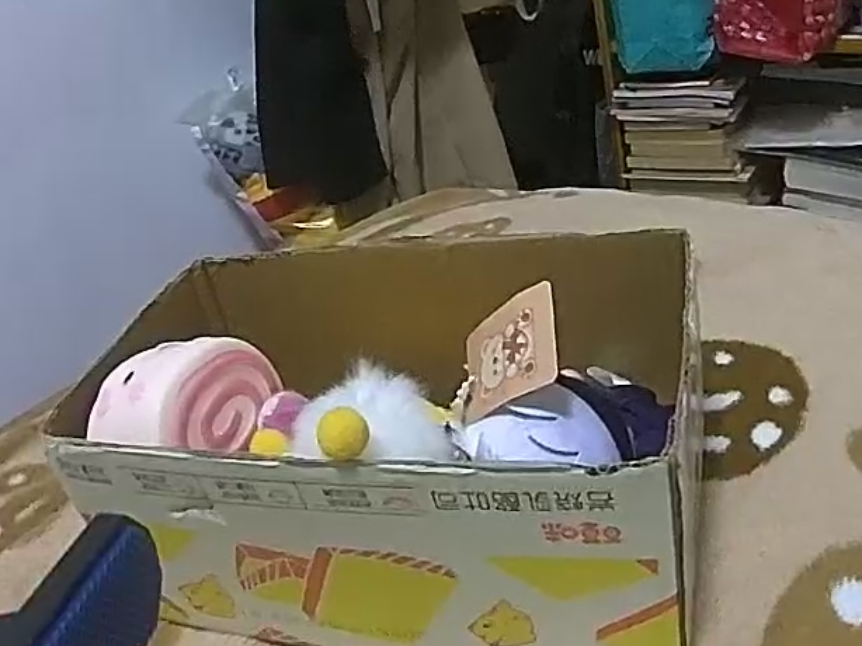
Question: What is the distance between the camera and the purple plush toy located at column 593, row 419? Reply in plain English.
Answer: I'd estimate 30.8 centimeters.

